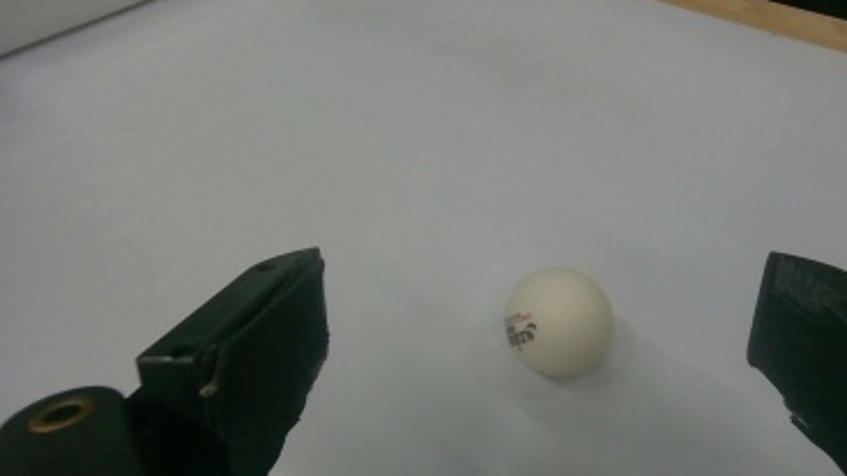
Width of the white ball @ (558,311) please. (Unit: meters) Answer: About 0.037m.
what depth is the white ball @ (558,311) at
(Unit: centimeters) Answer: About 17.3cm.
